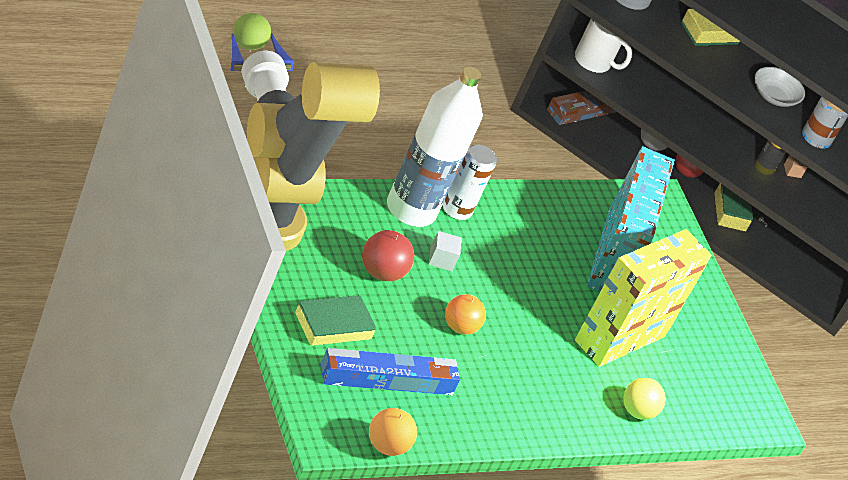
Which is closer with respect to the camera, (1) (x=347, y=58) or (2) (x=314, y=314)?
(2) (x=314, y=314)

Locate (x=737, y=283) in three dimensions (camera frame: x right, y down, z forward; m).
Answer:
(0.651, 0.090, 5.415)

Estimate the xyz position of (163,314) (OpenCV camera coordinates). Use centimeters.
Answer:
(-38.3, 11.0, 383.3)

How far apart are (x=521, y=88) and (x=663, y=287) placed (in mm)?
1446

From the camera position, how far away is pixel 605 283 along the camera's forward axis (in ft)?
13.606

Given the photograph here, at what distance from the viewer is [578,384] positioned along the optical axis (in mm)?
4174

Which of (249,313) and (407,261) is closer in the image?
(249,313)

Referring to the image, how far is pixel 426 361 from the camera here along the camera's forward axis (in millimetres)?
4046

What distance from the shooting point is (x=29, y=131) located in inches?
199.37

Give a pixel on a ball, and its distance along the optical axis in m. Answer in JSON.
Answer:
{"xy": [644, 398], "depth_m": 4.118}

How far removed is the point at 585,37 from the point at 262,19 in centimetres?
129.3

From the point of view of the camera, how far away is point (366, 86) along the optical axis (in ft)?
12.764

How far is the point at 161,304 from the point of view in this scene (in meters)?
3.841

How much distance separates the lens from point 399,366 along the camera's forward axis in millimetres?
4021

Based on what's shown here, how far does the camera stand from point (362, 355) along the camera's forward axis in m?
4.012

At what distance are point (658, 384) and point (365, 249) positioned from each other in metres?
0.513

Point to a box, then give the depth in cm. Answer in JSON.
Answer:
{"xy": [632, 213], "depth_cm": 426.3}

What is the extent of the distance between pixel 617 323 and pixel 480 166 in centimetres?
35.0
